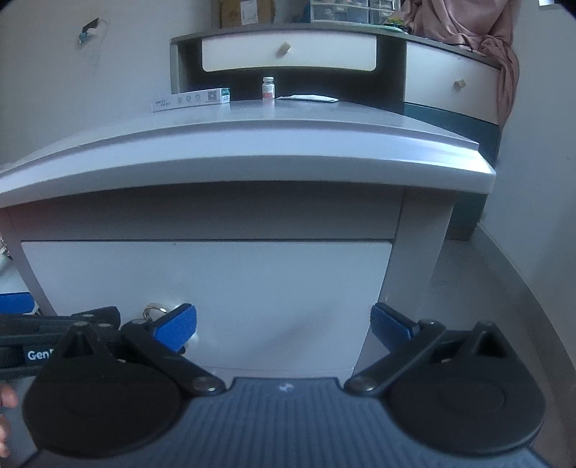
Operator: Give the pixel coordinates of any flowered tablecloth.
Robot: This photo doesn't show any flowered tablecloth.
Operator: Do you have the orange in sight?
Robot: No
Operator: Do you see a closed drawer anywhere?
Robot: Yes
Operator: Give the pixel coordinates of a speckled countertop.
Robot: I can't answer that: there isn't a speckled countertop in the photo.
